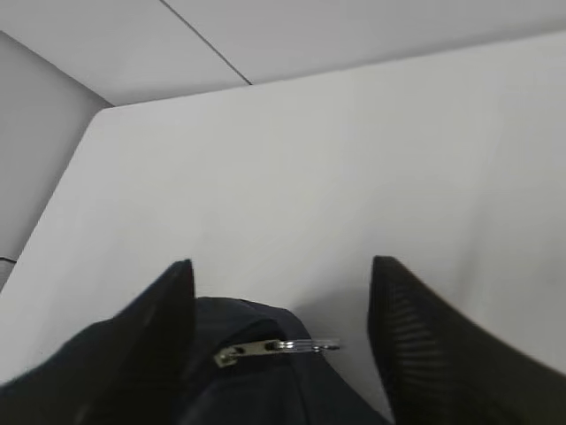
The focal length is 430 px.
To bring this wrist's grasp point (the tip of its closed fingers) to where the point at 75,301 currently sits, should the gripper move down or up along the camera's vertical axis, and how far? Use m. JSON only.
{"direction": "down", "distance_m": 0.105}

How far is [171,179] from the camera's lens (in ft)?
1.78

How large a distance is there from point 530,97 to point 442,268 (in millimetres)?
131

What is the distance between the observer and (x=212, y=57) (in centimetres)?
49.9

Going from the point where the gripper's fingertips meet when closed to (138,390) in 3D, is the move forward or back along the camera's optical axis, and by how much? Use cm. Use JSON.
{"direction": "back", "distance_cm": 4.4}

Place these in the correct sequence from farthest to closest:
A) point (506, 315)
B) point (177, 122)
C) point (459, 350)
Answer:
point (177, 122)
point (506, 315)
point (459, 350)

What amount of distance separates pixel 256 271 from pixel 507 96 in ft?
0.78

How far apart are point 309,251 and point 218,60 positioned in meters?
0.27

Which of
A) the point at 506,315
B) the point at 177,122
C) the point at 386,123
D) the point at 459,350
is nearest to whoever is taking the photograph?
the point at 459,350

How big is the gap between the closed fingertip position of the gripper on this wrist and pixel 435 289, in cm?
17.8

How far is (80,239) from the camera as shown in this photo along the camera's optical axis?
2.030ft

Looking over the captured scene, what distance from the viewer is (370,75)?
40.5 centimetres

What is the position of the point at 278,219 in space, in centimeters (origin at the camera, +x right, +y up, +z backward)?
(-0.6, -2.1, -39.3)

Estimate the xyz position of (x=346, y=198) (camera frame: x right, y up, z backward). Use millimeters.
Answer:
(50, -2, -355)

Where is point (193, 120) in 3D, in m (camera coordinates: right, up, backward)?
(-0.122, 0.100, -0.576)

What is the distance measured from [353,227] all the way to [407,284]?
0.24 metres

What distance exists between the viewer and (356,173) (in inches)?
14.19

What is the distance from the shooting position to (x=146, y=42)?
51.5 cm

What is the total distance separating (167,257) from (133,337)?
1.332ft

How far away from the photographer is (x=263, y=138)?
463 millimetres

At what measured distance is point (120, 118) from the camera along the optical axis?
73.7 cm

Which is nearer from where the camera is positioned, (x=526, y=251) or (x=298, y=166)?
(x=526, y=251)

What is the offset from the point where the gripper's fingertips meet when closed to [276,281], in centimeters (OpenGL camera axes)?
(-0.6, -4.5, -23.8)

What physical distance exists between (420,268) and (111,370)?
24.3cm

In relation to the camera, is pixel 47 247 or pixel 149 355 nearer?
pixel 149 355

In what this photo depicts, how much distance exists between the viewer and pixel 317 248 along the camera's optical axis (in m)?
0.35
